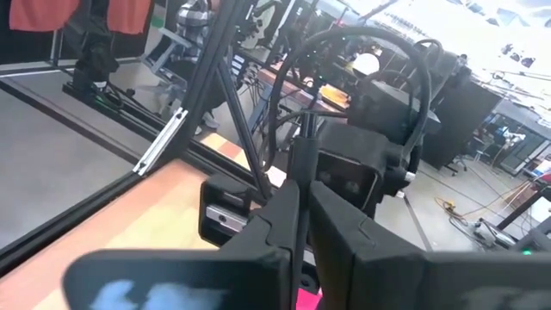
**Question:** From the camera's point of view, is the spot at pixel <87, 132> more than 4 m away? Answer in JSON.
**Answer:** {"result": false}

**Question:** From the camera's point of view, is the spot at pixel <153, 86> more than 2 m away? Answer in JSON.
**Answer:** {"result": true}

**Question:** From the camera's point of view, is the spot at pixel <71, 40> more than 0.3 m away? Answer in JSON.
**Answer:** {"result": true}

